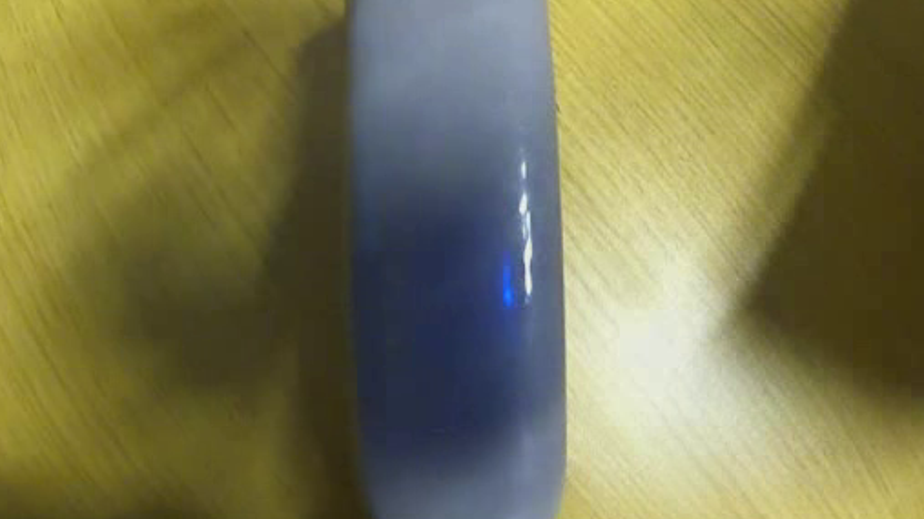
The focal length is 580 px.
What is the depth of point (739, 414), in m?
0.148
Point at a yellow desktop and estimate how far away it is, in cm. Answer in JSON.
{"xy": [37, 212], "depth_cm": 13.6}
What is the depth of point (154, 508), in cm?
13.9
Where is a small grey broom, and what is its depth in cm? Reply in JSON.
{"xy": [454, 248], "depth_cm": 8.7}
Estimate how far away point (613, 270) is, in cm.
14.6
